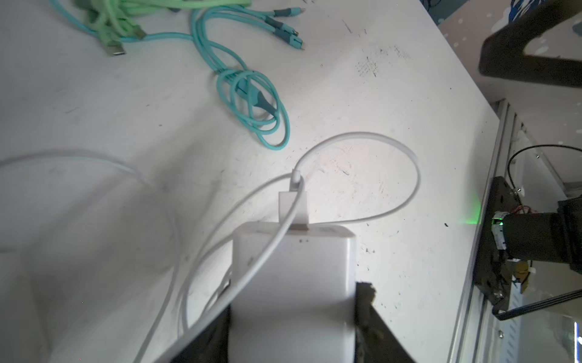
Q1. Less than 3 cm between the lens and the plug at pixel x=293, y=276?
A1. no

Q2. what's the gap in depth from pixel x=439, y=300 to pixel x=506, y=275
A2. Looks like 4 cm.

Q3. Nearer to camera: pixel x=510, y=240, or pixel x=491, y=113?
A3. That's pixel x=510, y=240.

